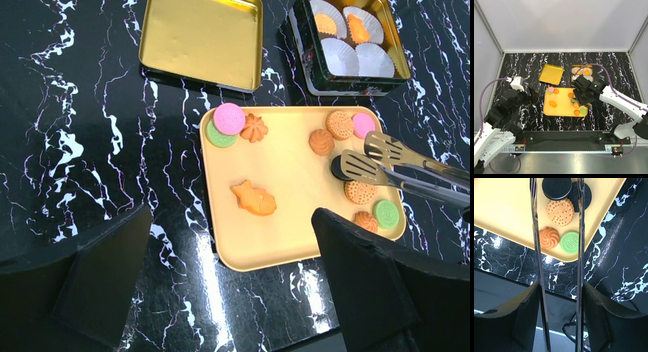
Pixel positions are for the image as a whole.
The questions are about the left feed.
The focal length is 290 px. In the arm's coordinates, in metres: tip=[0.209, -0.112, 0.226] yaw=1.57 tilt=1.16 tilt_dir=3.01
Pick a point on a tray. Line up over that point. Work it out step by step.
Tray: pixel (294, 190)
Spot straight below the gripper: (182, 240)
Offset right in the image ≈ 0.154 m
Offset up in the image ≈ 0.073 m
Image right, in the arm's axes = (cos(yaw), sin(yaw)) = (cos(1.57), sin(1.57)) = (0.001, 1.000)
Image up, in the arm's axes = (-sin(yaw), cos(yaw)) = (-1.000, 0.001)
Move = offset right × image right + offset up × image up = 0.154 × (0.001, 1.000) + 0.073 × (-1.000, 0.001) = (-0.073, 0.154) m
Target = tip + move = (0.209, -0.112) + (-0.073, 0.154) = (0.136, 0.042) m
Distance to move = √((-0.073)² + 0.154²) = 0.170 m
Already lined up (within 0.02 m)? 0.170 ≥ 0.02, so no
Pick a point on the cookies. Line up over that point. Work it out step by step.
Cookies: pixel (254, 198)
Spot straight below the gripper: (182, 240)
Offset right in the image ≈ 0.088 m
Offset up in the image ≈ 0.055 m
Image right, in the arm's axes = (cos(yaw), sin(yaw)) = (cos(1.57), sin(1.57)) = (0.001, 1.000)
Image up, in the arm's axes = (-sin(yaw), cos(yaw)) = (-1.000, 0.001)
Move = offset right × image right + offset up × image up = 0.088 × (0.001, 1.000) + 0.055 × (-1.000, 0.001) = (-0.055, 0.088) m
Target = tip + move = (0.209, -0.112) + (-0.055, 0.088) = (0.154, -0.024) m
Distance to move = √((-0.055)² + 0.088²) = 0.104 m
Already lined up (within 0.02 m)? 0.104 ≥ 0.02, so no
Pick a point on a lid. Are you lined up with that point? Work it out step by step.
Lid: pixel (202, 40)
Spot straight below the gripper: (182, 240)
Offset right in the image ≈ 0.011 m
Offset up in the image ≈ 0.292 m
Image right, in the arm's axes = (cos(yaw), sin(yaw)) = (cos(1.57), sin(1.57)) = (0.001, 1.000)
Image up, in the arm's axes = (-sin(yaw), cos(yaw)) = (-1.000, 0.001)
Move = offset right × image right + offset up × image up = 0.011 × (0.001, 1.000) + 0.292 × (-1.000, 0.001) = (-0.292, 0.011) m
Target = tip + move = (0.209, -0.112) + (-0.292, 0.011) = (-0.083, -0.101) m
Distance to move = √((-0.292)² + 0.011²) = 0.292 m
Lined up (within 0.02 m)? 0.292 ≥ 0.02, so no
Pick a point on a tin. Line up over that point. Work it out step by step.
Tin: pixel (352, 88)
Spot straight below the gripper: (182, 240)
Offset right in the image ≈ 0.250 m
Offset up in the image ≈ 0.241 m
Image right, in the arm's axes = (cos(yaw), sin(yaw)) = (cos(1.57), sin(1.57)) = (0.001, 1.000)
Image up, in the arm's axes = (-sin(yaw), cos(yaw)) = (-1.000, 0.001)
Move = offset right × image right + offset up × image up = 0.250 × (0.001, 1.000) + 0.241 × (-1.000, 0.001) = (-0.241, 0.250) m
Target = tip + move = (0.209, -0.112) + (-0.241, 0.250) = (-0.032, 0.138) m
Distance to move = √((-0.241)² + 0.250²) = 0.347 m
Already lined up (within 0.02 m)? 0.347 ≥ 0.02, so no
